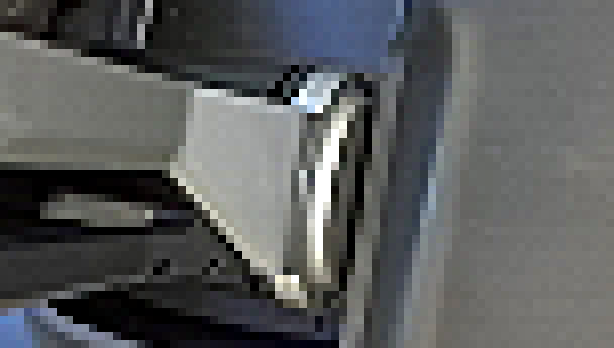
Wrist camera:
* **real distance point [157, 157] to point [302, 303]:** 12.8 centimeters.
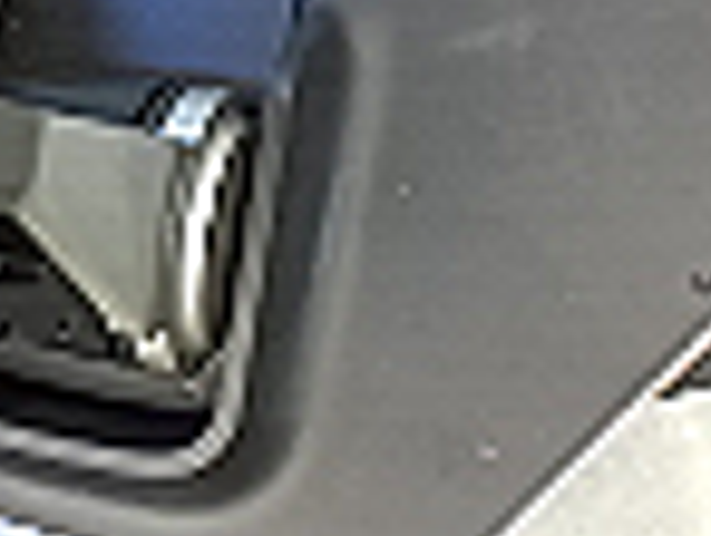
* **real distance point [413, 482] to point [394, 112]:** 17.9 centimeters.
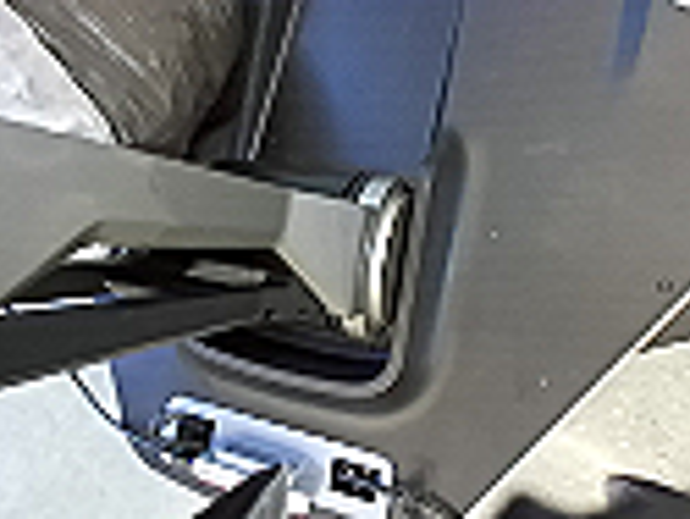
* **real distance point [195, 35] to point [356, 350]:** 27.2 centimeters.
